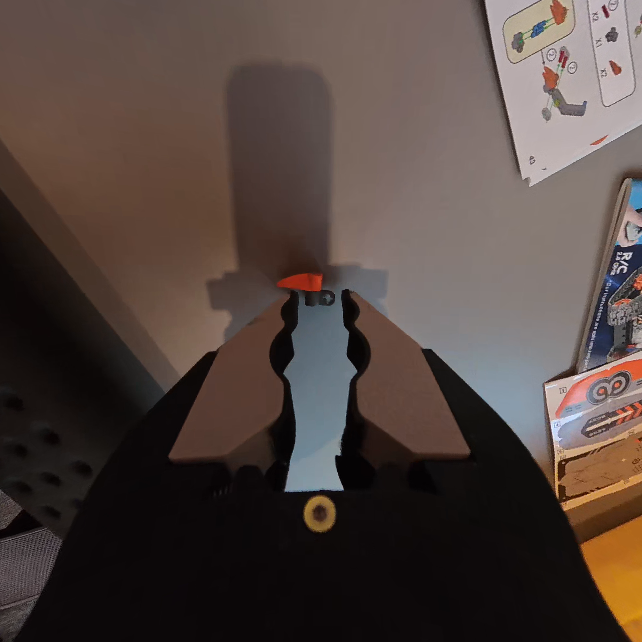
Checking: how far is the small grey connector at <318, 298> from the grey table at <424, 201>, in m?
0.078 m.
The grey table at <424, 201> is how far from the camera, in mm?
150 mm.
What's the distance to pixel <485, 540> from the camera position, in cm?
4.7 cm.
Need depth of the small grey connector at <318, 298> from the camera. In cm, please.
14.6 cm.
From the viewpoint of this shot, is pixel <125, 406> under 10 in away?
Yes.
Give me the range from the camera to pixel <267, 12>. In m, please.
0.120 m.
